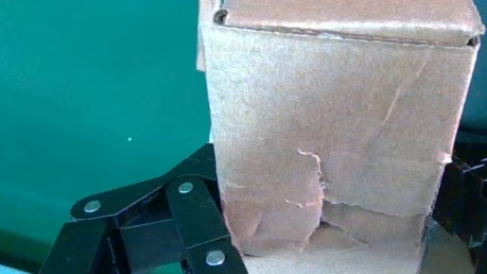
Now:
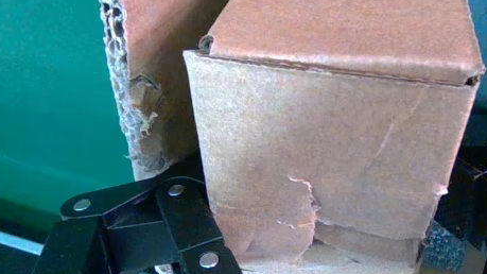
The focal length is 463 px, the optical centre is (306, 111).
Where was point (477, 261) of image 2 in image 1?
[441, 250]
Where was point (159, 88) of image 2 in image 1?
hidden
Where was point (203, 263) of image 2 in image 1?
on the gripper
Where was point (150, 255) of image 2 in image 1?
on the gripper
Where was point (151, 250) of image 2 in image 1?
on the gripper
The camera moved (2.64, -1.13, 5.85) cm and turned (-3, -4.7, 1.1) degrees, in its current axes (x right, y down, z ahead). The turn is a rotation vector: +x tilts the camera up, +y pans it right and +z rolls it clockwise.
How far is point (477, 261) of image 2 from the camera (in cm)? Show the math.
Same point in image 1: (441, 250)
Lens distortion: small
Without the rotation = (441, 250) rotated by (3, 4.7, -1.1) degrees = (484, 224)
Shift in y = 224 - 261 = -37 px
Pixels from centre = 224 - 111 = 113 px
Depth = (focal length * move down - pixels from centre * move ahead) / shift = (463 * (-1.13) - 113 * 5.85) / (-37) = (-523.19 - 661.05) / (-37) = -1184.24 / (-37) = 32.0 cm
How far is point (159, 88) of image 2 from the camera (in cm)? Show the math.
Same point in image 1: hidden, so can't triangulate
Depth ~ 12.3 cm
